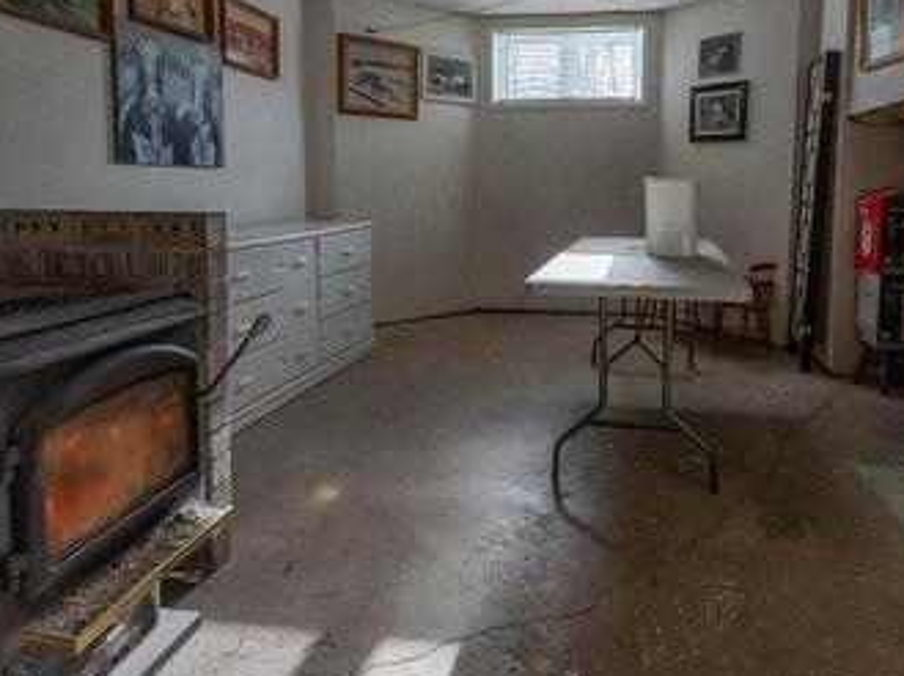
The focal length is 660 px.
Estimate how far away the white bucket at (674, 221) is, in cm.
310.0
